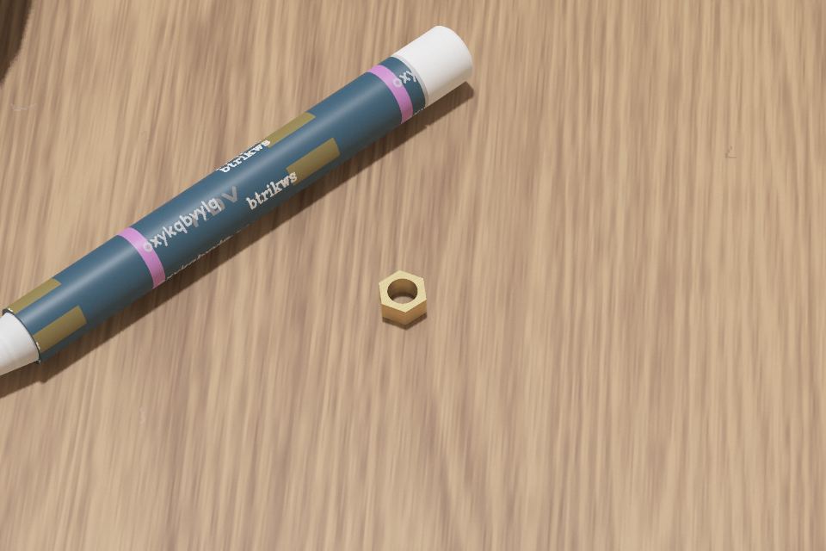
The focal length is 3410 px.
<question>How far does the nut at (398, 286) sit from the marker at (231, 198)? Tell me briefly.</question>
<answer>Best guess: 41 mm.</answer>
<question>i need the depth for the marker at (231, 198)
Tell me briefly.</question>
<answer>Depth: 738 mm.</answer>
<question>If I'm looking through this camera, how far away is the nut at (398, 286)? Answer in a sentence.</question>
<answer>I'd estimate 738 mm.</answer>
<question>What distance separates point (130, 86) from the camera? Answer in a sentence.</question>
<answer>I'd estimate 772 mm.</answer>
